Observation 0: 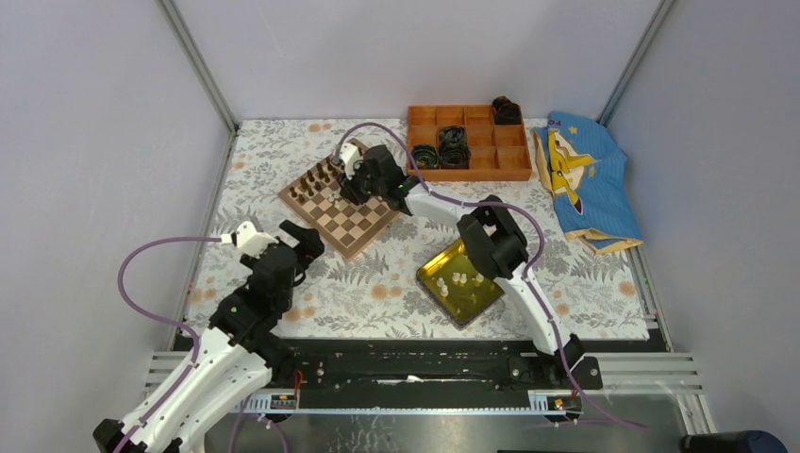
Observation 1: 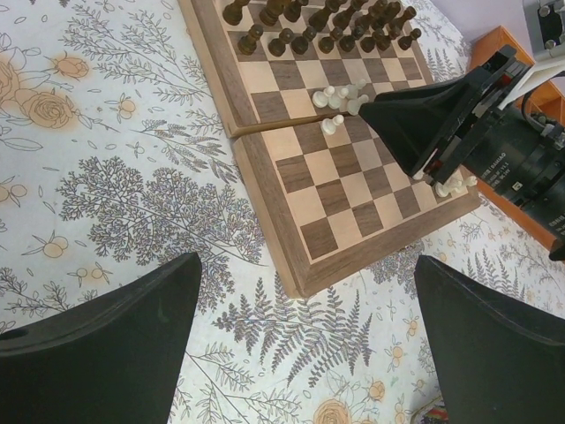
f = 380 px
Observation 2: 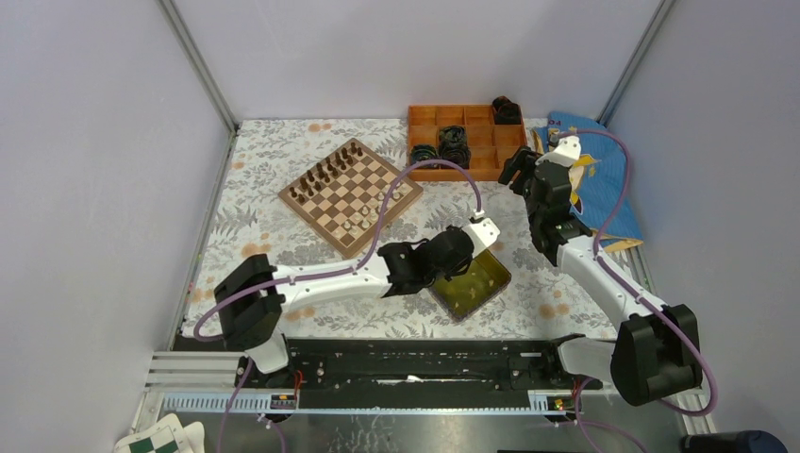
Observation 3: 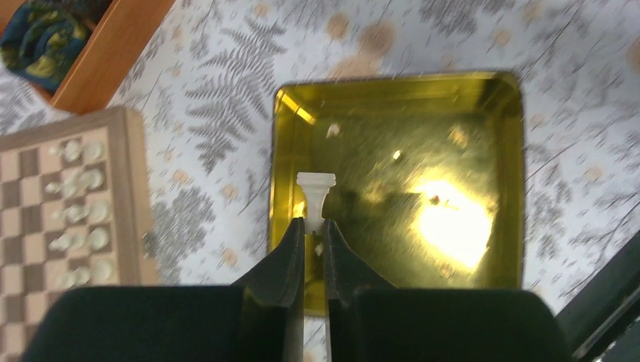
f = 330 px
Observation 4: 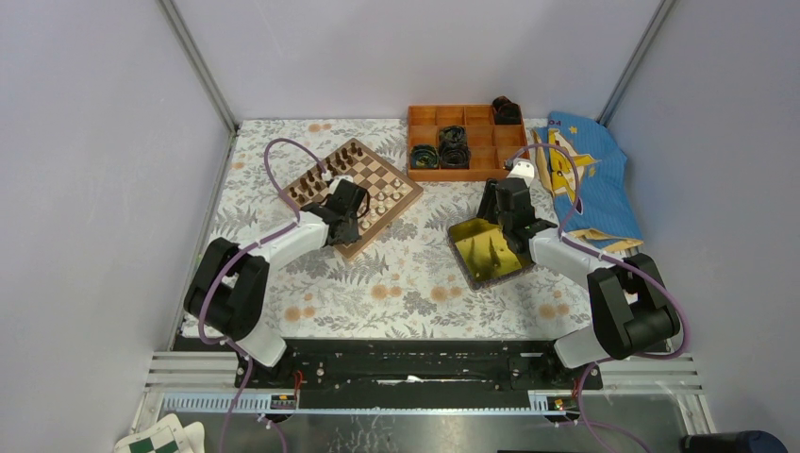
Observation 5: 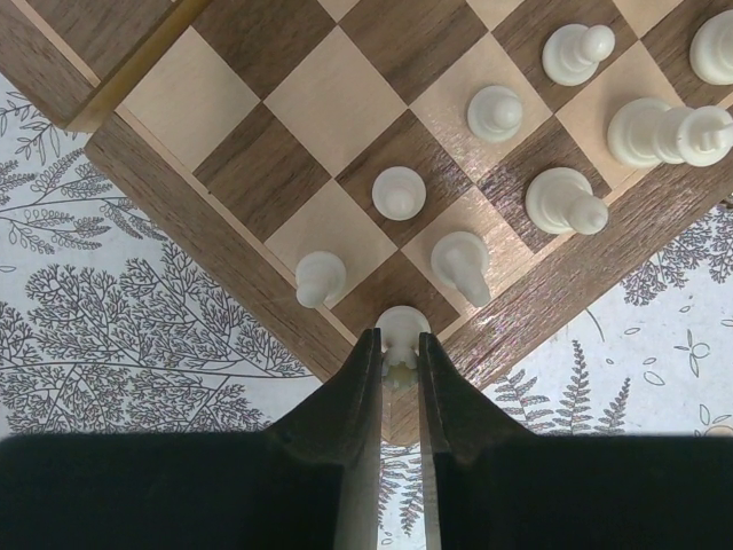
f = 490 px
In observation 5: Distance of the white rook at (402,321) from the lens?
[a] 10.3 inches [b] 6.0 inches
b
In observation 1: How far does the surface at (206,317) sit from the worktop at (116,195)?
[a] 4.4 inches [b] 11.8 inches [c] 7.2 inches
a
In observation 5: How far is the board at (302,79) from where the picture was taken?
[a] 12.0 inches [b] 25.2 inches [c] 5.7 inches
c
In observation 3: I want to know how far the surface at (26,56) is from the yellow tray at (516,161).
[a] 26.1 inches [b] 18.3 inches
b
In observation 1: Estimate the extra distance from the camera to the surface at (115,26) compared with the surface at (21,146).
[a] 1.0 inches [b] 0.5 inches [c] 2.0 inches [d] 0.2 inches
c
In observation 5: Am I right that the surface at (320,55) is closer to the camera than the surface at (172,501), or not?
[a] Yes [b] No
b
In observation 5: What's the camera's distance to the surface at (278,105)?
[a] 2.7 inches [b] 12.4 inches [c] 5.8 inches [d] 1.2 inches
c
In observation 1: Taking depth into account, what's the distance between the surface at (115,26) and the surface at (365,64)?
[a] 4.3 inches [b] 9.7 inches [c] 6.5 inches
b
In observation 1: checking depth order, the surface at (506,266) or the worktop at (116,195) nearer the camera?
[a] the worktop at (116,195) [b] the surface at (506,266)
a
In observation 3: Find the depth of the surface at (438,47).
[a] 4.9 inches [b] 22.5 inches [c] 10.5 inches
c
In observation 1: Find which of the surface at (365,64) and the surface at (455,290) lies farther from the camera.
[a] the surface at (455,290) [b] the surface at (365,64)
b
